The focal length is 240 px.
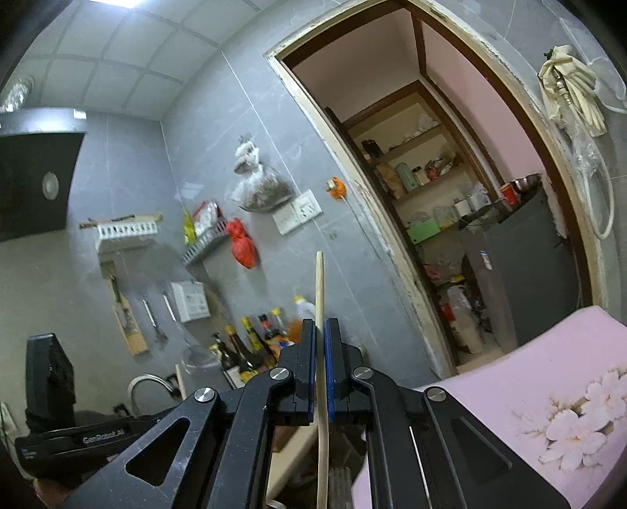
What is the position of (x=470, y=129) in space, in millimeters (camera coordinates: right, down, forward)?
(1150, -997, 1303)

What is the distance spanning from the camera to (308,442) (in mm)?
389

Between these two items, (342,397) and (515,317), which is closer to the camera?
(342,397)

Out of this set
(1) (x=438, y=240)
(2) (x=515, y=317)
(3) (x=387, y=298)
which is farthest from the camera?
(1) (x=438, y=240)

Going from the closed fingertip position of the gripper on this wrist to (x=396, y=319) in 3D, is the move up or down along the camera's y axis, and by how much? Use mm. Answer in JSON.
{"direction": "down", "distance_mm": 141}

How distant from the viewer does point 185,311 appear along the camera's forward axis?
801mm

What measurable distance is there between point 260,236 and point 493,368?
82.3cm

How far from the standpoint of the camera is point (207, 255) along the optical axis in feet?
3.285

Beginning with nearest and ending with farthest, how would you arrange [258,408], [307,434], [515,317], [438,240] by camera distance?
[258,408] → [307,434] → [515,317] → [438,240]

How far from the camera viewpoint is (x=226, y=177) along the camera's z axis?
909 mm

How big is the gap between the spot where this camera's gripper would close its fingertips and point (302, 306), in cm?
65.7

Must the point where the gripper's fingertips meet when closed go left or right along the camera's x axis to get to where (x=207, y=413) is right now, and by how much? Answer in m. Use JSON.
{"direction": "left", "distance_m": 0.031}

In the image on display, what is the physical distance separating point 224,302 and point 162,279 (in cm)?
30.3

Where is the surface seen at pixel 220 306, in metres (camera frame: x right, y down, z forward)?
(-0.409, 0.182, 0.976)

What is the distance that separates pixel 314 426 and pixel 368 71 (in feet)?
7.674

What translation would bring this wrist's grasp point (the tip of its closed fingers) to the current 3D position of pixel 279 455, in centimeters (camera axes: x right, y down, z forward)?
(-7.1, 34.5, 23.4)

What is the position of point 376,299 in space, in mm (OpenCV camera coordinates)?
(193, 113, 745)

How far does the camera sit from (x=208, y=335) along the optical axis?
88.2 cm

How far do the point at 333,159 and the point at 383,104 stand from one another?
57.85 inches

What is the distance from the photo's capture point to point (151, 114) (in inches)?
39.35

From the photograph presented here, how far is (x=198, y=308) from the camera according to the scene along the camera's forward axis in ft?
2.789

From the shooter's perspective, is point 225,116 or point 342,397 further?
point 225,116

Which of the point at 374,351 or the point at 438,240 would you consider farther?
the point at 438,240

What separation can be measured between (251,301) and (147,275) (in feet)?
1.459

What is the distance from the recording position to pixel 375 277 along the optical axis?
0.735 metres

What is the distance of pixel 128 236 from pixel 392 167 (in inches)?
76.22

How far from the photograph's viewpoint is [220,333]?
83.7 cm
